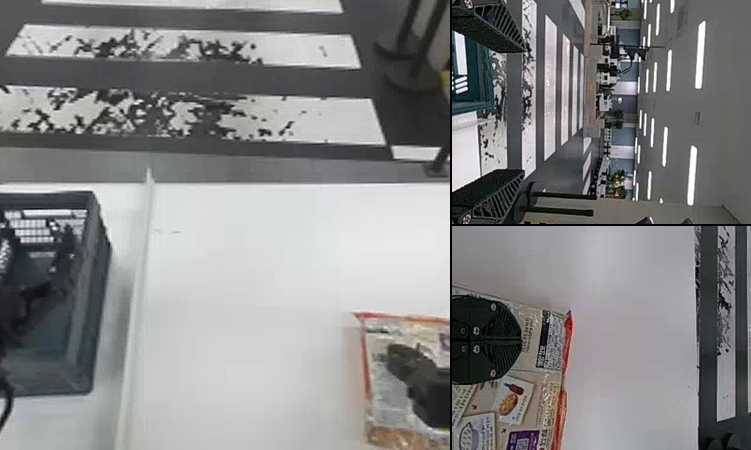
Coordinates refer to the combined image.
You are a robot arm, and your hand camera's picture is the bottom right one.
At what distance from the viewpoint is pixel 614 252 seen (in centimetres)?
36.2

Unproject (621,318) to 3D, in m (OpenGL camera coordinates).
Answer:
(0.033, 0.032, -0.365)

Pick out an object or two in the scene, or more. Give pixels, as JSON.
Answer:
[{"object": "snack bag", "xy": [547, 421]}]

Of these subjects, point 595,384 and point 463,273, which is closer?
point 463,273

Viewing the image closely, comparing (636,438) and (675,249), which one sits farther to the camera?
(675,249)

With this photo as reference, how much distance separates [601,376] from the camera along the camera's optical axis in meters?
0.333

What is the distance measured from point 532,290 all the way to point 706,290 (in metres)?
2.134

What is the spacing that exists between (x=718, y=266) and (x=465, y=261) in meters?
2.488

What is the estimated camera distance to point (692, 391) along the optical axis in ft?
1.588

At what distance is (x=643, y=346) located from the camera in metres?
0.396

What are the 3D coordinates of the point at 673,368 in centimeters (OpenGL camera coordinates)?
(14.1, -6.1, -44.6)

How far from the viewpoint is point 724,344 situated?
2.282 m

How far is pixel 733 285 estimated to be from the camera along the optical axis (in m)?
2.477

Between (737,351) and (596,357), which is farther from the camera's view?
(737,351)

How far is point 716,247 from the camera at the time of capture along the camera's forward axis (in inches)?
88.74

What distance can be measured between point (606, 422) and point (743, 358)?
2.707 metres

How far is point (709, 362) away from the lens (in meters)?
2.071

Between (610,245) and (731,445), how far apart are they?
8.427 feet
